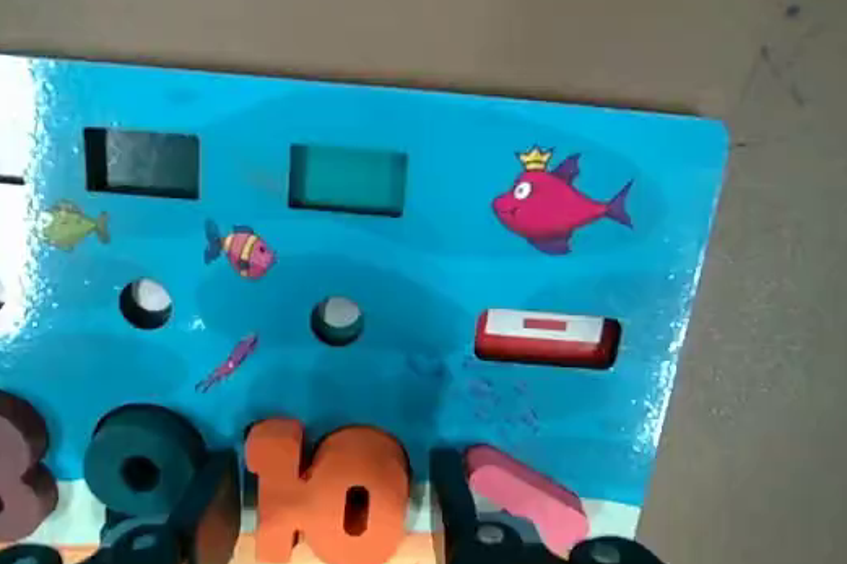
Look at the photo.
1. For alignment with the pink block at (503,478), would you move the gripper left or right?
right
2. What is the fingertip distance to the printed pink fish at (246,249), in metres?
about 0.060 m
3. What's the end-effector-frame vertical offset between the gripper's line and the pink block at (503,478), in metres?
0.003 m down
